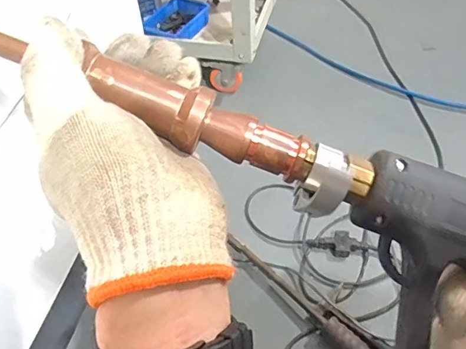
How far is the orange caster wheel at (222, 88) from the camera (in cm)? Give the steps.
Opposite edges: (209, 81), (242, 81)
Actual span ≈ 10.2 cm
Span in pixels = 242 - 209 = 33 px
Focal length ≈ 460 px
Depth = focal length · actual span / span in pixels = 460 · 10.2 / 33 = 142.2 cm
